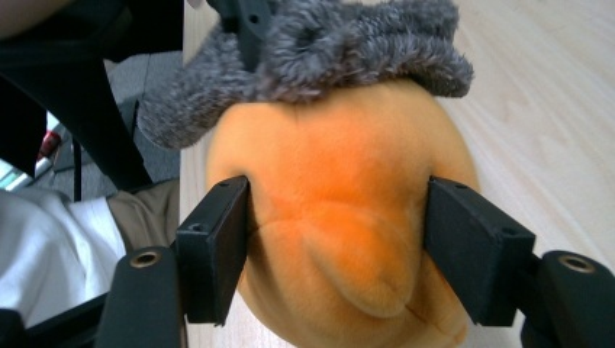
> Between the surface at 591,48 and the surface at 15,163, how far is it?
about 145.7 cm
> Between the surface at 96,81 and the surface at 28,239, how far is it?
about 18.6 cm
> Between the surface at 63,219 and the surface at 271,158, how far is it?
about 29.9 cm
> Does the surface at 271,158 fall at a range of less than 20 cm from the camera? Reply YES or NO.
YES
